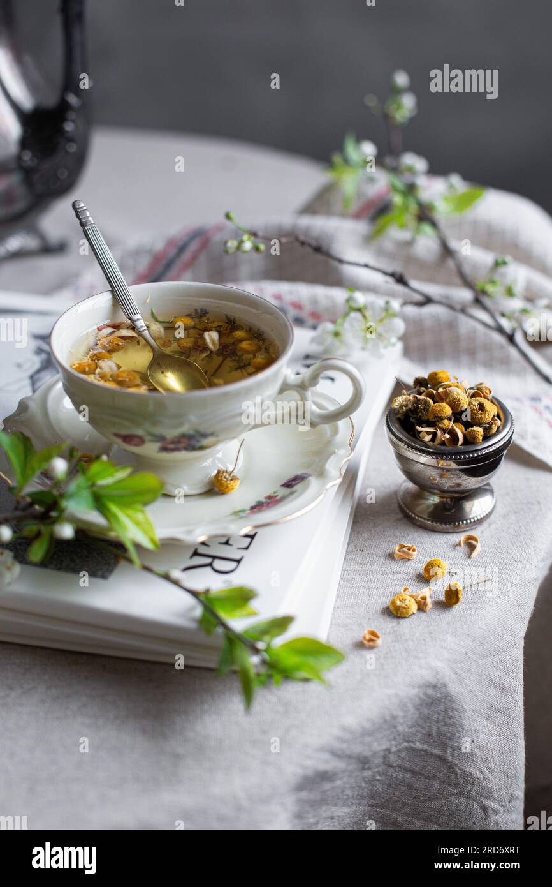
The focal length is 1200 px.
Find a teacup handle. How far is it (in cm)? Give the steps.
Pixel: (312, 381)
Opposite edges: (283, 381), (363, 395)
Size in the image = sqrt((363 - 283)**2 + (395 - 381)**2) = 81 px
Actual size ~ 3.3 cm
Distance = focal length * actual size / size in the image = 1200 * 3.3 / 81 = 48.9 cm
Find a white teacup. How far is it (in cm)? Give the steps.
Pixel: (194, 413)
Opposite edges: (61, 378), (361, 394)
Size in the image = sqrt((361 - 61)**2 + (394 - 378)**2) = 300 px
Actual size ~ 11.9 cm
Distance = focal length * actual size / size in the image = 1200 * 11.9 / 300 = 47.6 cm
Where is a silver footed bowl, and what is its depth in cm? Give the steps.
Pixel: (447, 477)
Opposite edges: (398, 492), (511, 441)
Size in the image = sqrt((511 - 398)**2 + (492 - 441)**2) = 124 px
Actual size ~ 5.3 cm
Distance = focal length * actual size / size in the image = 1200 * 5.3 / 124 = 51.3 cm
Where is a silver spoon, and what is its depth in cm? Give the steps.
Pixel: (161, 360)
Opposite edges: (72, 202), (184, 390)
Size in the image = sqrt((184 - 72)**2 + (390 - 202)**2) = 219 px
Actual size ~ 9.0 cm
Distance = focal length * actual size / size in the image = 1200 * 9.0 / 219 = 49.3 cm
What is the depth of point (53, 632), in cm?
45.5
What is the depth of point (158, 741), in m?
0.43
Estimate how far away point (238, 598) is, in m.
0.44
